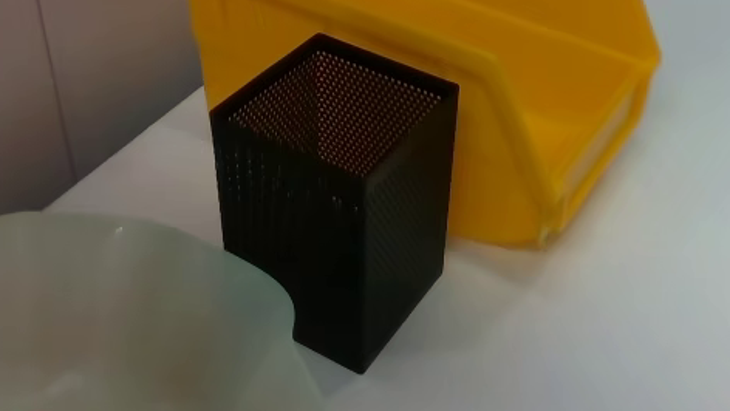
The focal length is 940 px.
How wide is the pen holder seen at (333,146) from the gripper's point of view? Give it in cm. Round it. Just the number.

10

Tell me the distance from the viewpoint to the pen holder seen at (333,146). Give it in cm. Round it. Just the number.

43

